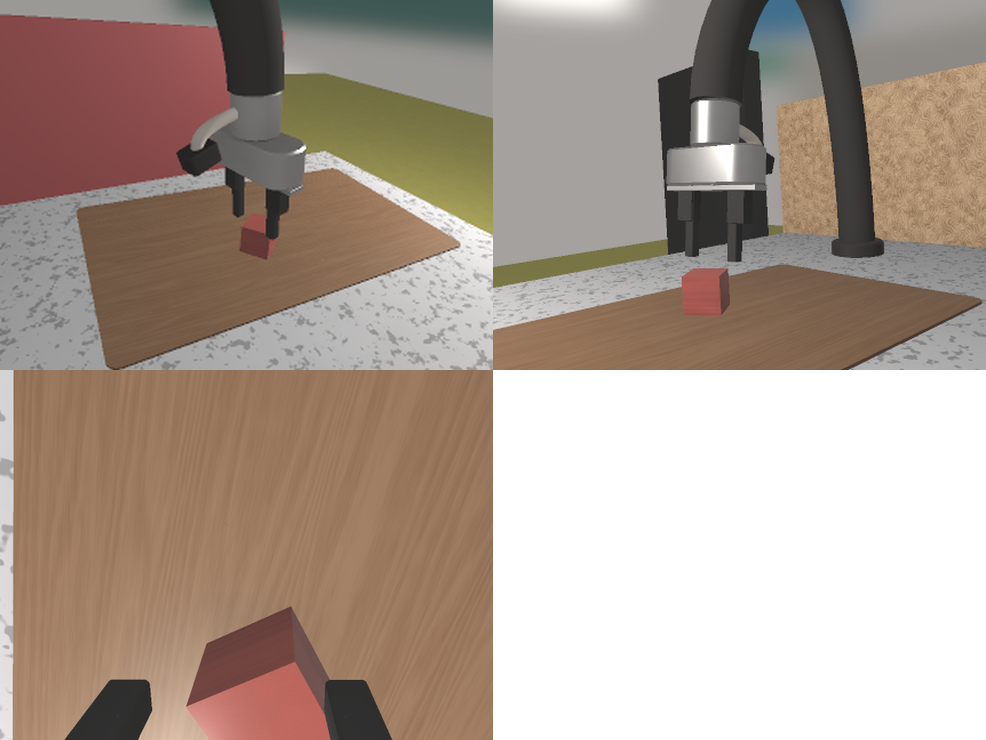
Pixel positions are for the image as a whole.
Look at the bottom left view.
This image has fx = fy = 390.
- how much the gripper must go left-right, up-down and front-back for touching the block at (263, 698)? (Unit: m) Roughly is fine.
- 0.01 m to the right, 0.01 m down, 0.01 m forward
